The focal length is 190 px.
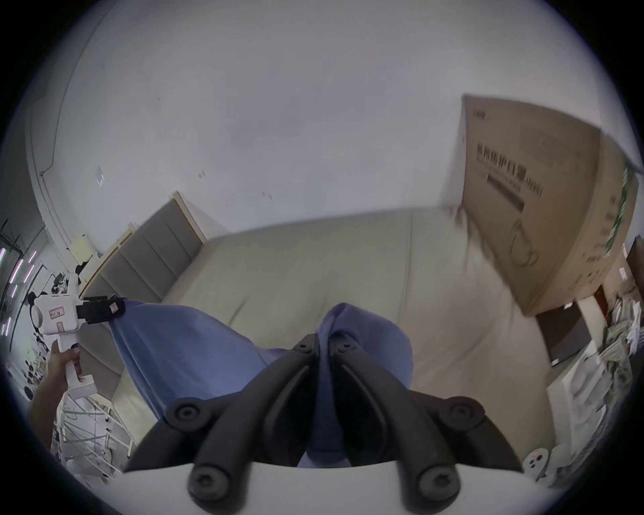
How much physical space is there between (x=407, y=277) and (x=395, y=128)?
0.557 meters

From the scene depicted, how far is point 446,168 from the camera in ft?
2.098

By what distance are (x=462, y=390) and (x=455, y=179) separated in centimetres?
79.2

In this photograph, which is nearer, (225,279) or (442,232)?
(442,232)

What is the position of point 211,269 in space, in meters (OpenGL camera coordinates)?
(-0.535, -0.055, -0.824)

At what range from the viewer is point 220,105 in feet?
1.903

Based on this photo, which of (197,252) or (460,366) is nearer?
(460,366)

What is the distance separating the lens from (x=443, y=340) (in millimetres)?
354

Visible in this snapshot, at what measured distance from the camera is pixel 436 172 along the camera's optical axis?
2.170 ft

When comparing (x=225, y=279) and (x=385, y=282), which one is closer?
(x=385, y=282)

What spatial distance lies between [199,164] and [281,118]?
51.2 cm

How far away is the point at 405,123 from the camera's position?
56.2 centimetres

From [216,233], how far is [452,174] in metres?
1.328

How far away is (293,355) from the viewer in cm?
8.5

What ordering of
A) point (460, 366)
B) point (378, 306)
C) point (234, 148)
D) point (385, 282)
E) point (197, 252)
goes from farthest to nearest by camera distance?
point (197, 252) → point (234, 148) → point (385, 282) → point (378, 306) → point (460, 366)

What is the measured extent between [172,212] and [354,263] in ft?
3.428

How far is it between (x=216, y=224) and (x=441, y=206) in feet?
4.036

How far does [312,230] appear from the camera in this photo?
2.734ft

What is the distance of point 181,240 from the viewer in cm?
92.9

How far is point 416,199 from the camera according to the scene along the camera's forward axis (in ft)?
2.506

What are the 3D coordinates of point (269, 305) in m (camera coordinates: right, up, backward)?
(-0.162, -0.149, -0.570)

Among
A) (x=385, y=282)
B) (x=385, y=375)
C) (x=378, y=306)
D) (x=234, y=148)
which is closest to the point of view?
(x=385, y=375)

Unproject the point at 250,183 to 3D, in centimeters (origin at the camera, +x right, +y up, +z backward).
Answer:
(-34.7, 36.1, -84.0)
